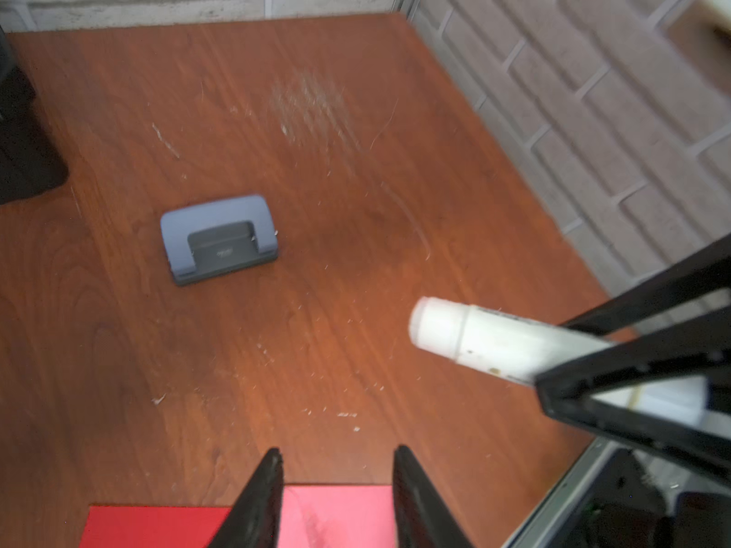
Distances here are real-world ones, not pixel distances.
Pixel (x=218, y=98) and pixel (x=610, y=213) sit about 57 centimetres from each other.
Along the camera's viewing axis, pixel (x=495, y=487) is 32 centimetres out.
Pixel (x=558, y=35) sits 46 centimetres from the camera.
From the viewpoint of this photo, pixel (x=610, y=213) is 49 centimetres away.
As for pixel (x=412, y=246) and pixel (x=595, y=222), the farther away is pixel (x=595, y=222).
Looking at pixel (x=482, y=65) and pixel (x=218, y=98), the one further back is pixel (x=482, y=65).
